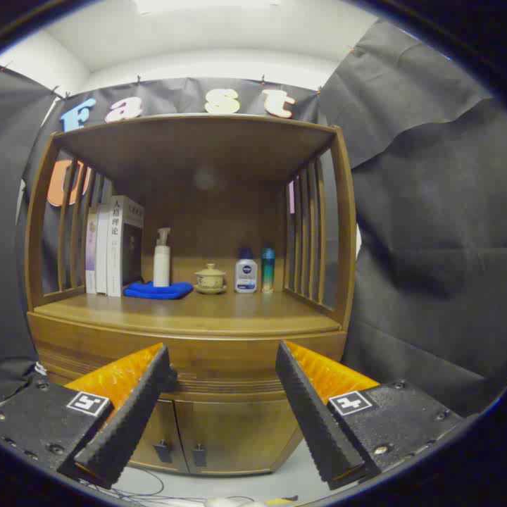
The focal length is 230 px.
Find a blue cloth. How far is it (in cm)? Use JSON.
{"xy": [145, 291], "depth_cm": 50.8}
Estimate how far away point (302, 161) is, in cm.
46.3
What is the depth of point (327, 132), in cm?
32.0
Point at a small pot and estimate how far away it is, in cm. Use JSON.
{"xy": [210, 277], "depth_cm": 57.8}
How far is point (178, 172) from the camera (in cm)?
55.1
